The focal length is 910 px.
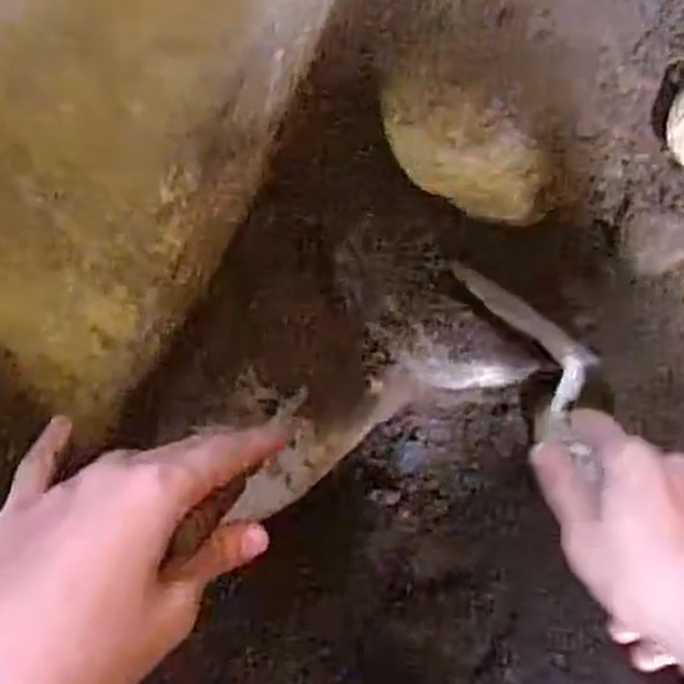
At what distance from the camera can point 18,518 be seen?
362 millimetres

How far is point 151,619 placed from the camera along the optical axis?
0.330 m

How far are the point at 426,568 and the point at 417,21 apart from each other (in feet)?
1.152

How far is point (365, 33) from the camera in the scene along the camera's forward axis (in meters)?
0.511

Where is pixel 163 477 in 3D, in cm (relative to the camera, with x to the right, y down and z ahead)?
(-6.7, 5.0, 35.8)

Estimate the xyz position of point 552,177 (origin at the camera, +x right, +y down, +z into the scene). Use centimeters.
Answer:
(11.9, -9.4, 50.1)

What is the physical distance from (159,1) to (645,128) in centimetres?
27.2

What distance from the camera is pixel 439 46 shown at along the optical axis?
488 mm

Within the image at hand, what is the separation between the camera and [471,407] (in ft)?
2.089

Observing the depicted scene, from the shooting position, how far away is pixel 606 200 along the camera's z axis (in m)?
0.519

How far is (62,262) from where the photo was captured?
1.553 ft

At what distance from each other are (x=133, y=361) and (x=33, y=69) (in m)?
0.166

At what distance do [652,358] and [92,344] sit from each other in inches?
12.90

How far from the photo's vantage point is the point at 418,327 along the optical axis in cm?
57.8

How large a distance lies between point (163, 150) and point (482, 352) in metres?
0.240

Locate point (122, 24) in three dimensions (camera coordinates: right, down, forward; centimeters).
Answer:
(-9.7, -14.2, 40.1)

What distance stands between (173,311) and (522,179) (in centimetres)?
20.6

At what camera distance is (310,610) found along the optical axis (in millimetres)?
616
